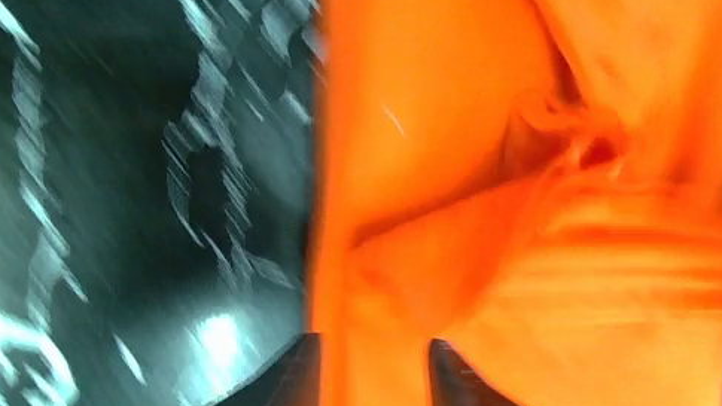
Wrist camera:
Quick check: fingertips to the orange cloth seen at (560, 88), along the approach axis, how far?
A: 78 millimetres
B: 55 millimetres
A: 78 millimetres
What lateral offset separates the orange cloth seen at (560, 88) from the gripper's fingertips?
A: left 56 millimetres
B: right 56 millimetres
B: right 56 millimetres
